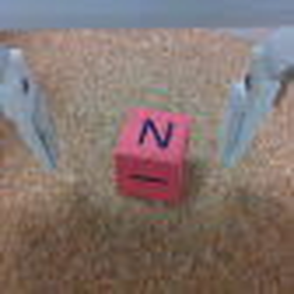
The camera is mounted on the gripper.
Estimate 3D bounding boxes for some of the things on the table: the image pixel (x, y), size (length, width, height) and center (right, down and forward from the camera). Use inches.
1. red cube: [152, 148]; [1.5, 1.4, 1.3]; [0.2, 0.2, 7.9] in

